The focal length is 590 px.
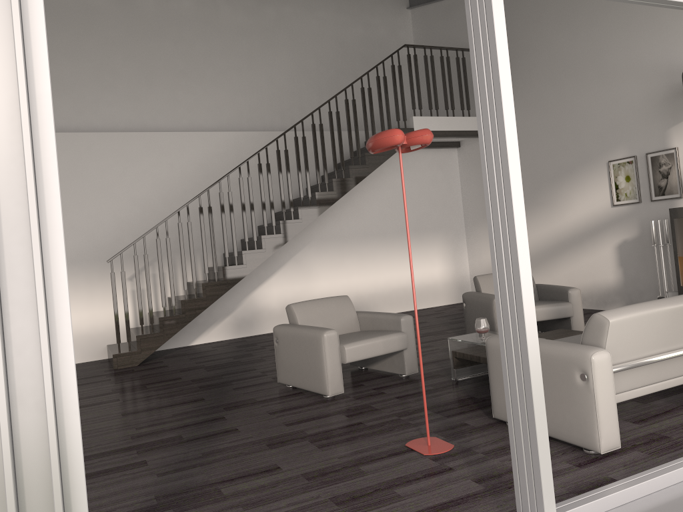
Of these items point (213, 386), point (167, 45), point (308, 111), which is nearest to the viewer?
point (213, 386)

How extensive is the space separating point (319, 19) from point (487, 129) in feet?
29.5

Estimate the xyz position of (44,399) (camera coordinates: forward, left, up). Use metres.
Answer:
(1.48, 0.74, -0.42)

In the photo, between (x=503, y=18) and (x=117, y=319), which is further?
(x=117, y=319)

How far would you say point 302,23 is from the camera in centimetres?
1035

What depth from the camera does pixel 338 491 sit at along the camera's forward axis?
2868mm

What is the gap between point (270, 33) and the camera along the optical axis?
10087 mm

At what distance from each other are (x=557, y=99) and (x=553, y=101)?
78 millimetres

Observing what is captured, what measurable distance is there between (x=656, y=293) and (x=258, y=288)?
525 centimetres

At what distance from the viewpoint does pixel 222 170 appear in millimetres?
8570

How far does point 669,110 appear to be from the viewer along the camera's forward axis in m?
6.76

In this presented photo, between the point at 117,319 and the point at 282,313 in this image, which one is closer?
the point at 117,319

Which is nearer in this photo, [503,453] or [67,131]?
[503,453]

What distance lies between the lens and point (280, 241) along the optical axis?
784 centimetres

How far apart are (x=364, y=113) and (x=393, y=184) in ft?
5.45

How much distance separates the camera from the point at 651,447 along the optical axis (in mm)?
3035

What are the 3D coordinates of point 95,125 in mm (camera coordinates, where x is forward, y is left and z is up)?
(8813, 3665, 1613)

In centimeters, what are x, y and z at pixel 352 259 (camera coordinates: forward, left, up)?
(937, -17, -41)

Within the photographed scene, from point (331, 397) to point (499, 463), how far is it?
6.09ft

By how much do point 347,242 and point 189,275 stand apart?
8.23 feet

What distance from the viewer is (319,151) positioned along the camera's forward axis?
9.24 m

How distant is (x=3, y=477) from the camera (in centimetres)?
150

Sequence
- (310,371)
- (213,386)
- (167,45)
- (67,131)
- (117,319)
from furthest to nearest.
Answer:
(167,45), (67,131), (117,319), (213,386), (310,371)
